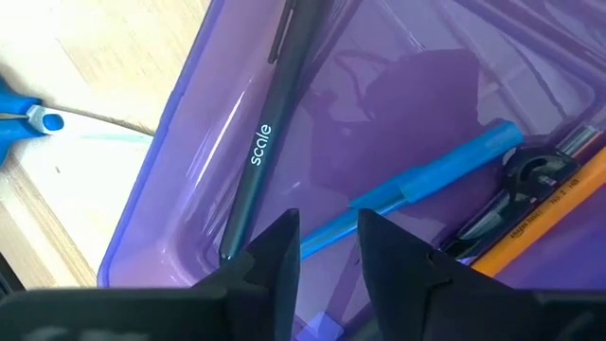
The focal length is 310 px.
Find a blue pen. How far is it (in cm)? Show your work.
Location: (423, 179)
Edge pixels: (401, 174), (414, 201)
Span in pixels = sqrt((414 - 401)^2 + (201 - 174)^2) = 30 px
Actual span: about 1.1 cm
Distance from the camera = focal length * actual span / span in pixels = 310 * 1.1 / 30 = 11.4 cm
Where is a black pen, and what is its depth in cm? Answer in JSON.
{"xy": [301, 14], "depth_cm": 11.5}
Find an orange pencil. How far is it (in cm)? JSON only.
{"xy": [588, 180], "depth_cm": 9.7}
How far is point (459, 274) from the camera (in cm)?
6.2
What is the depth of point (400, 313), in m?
0.070
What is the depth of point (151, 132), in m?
0.163
